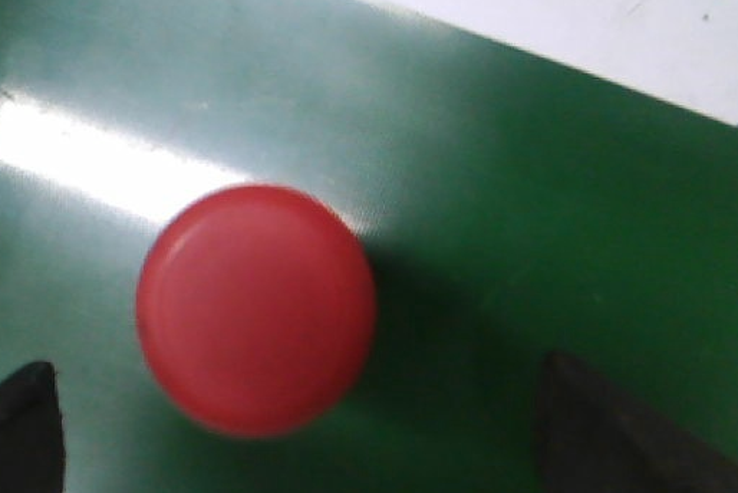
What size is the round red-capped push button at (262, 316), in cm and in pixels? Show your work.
Actual span ≈ 4.0 cm
Edge pixels: (189, 207), (324, 410)
Span in the image = √((324 − 189)² + (410 − 207)²) = 244 px
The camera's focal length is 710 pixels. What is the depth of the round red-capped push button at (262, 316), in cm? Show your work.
Depth = focal length × actual span ÷ span in the image = 710 × 4.0 ÷ 244 = 11.6 cm
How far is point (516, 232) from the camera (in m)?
0.182
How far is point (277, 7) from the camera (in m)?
0.188
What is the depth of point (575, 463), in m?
0.102
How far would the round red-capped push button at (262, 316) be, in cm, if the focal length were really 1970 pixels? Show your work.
Depth = focal length × actual span ÷ span in the image = 1970 × 4.0 ÷ 244 = 32.3 cm
